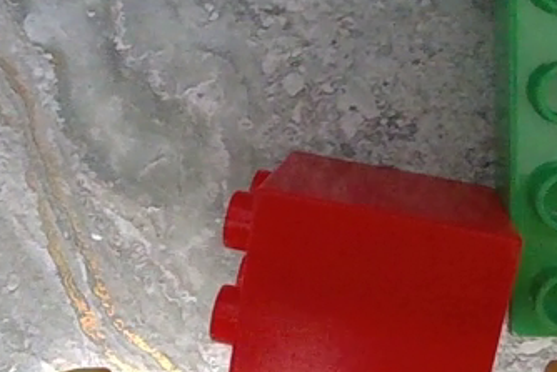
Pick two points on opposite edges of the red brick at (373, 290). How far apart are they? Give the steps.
Actual size ≈ 3.9 cm
Opposite edges: (243, 263), (504, 318)
Size in pixels = √((504 - 243)² + (318 - 263)²) = 267 px
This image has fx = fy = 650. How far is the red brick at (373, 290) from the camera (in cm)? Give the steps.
Distance = focal length · actual size / size in pixels = 650 · 3.9 / 267 = 9.5 cm
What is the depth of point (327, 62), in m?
0.12
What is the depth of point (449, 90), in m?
0.12
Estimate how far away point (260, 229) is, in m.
0.10
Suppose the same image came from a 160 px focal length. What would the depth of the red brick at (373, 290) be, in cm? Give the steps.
Distance = focal length · actual size / size in pixels = 160 · 3.9 / 267 = 2.3 cm
